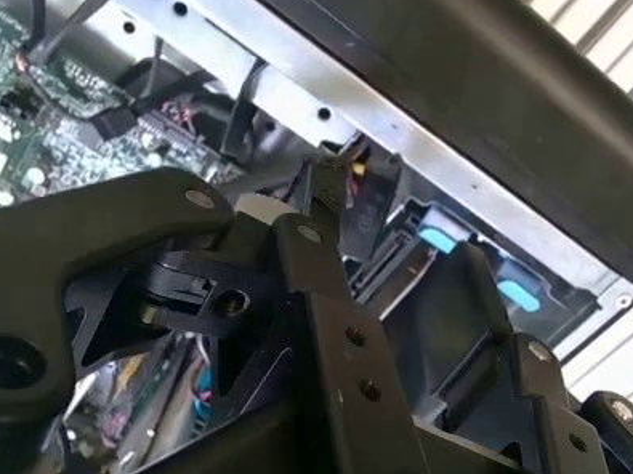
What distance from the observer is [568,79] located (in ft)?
0.521

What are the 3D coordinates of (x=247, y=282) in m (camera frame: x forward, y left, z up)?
(0.104, 0.011, -0.007)

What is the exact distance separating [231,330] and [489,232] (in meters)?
0.111

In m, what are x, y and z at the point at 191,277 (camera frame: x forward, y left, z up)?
(0.101, 0.019, -0.006)

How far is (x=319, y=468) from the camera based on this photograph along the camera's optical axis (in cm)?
7.1

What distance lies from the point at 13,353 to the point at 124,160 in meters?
0.284

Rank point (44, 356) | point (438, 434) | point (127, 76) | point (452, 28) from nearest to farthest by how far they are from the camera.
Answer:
point (44, 356), point (438, 434), point (452, 28), point (127, 76)

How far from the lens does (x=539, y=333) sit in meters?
0.209

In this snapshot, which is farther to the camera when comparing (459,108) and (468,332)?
(459,108)

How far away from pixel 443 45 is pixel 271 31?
42 mm

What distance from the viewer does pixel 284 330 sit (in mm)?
94

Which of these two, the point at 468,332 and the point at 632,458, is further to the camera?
the point at 468,332

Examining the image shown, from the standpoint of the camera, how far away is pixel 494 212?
6.90 inches

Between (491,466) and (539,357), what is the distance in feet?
0.111

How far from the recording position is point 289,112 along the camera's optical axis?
23.9 cm

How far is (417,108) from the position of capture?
0.533 feet

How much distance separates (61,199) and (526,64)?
11.6 cm

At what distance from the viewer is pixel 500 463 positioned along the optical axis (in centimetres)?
8.9

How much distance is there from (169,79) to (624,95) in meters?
0.225

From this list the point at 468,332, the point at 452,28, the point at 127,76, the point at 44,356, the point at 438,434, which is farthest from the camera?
the point at 127,76

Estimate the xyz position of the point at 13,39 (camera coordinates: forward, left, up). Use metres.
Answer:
(0.315, 0.143, 0.094)

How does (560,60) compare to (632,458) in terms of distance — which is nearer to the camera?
(632,458)

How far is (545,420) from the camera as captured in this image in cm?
9.3
